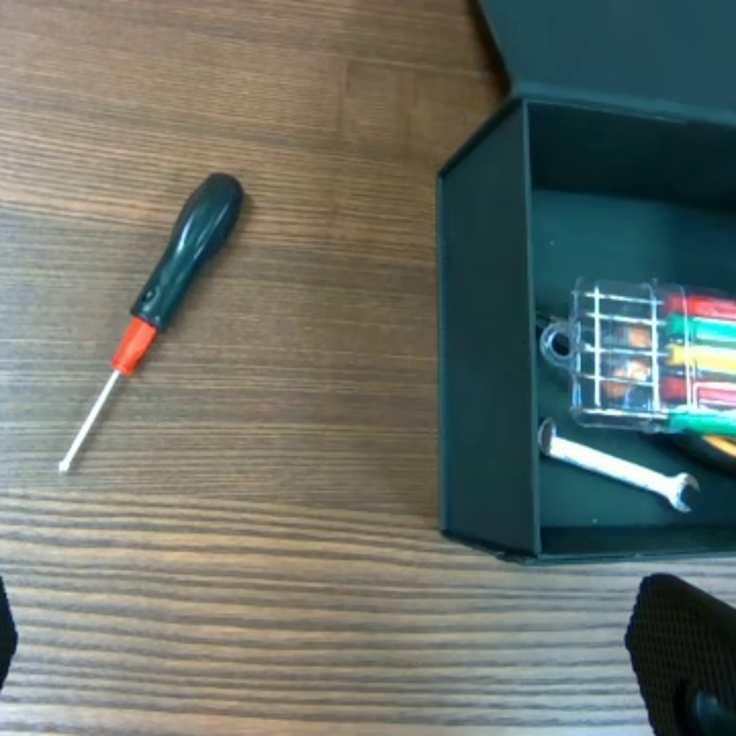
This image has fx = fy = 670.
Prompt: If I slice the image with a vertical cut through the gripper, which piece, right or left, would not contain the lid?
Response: Left

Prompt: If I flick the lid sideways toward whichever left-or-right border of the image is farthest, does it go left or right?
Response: Left

